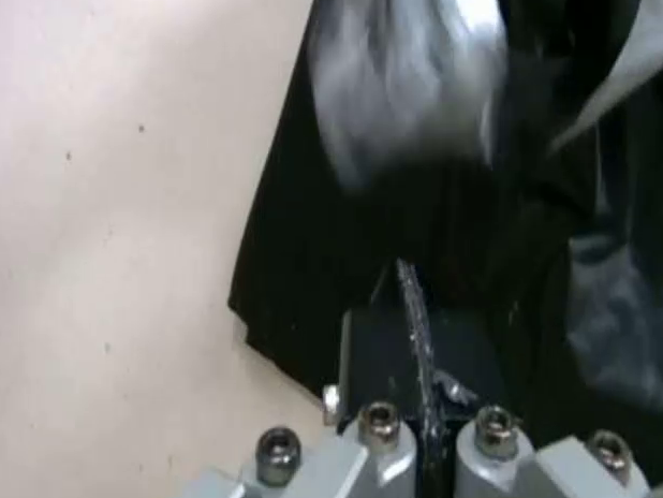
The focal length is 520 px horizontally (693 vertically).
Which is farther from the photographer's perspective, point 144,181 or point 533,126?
point 144,181

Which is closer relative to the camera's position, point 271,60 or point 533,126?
point 533,126

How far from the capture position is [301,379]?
309 millimetres

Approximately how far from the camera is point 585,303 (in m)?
0.21

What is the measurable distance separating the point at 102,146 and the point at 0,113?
3.81 inches

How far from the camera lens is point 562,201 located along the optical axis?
0.719ft

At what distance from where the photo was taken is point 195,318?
36.4 cm

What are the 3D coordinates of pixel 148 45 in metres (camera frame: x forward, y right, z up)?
(0.347, -0.117, 0.098)

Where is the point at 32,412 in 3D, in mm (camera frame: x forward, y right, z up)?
(441, -243, -101)

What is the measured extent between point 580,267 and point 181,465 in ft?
0.98

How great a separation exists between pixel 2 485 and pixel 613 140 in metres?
0.51

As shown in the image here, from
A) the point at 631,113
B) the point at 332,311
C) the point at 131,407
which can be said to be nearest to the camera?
the point at 631,113

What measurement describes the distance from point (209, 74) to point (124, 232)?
0.11 m

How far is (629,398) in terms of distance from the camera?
0.21 m

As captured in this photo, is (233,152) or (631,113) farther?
(233,152)

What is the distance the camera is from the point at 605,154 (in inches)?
8.34

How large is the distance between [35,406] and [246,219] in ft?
0.78

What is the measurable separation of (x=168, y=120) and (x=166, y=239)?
2.36 inches

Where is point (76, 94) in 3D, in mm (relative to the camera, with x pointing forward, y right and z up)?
(377, -176, 80)

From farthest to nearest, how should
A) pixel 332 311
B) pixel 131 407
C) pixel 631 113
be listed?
1. pixel 131 407
2. pixel 332 311
3. pixel 631 113

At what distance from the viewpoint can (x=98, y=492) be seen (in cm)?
42.5

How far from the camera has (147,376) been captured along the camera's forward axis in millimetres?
388

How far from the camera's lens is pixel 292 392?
1.129ft
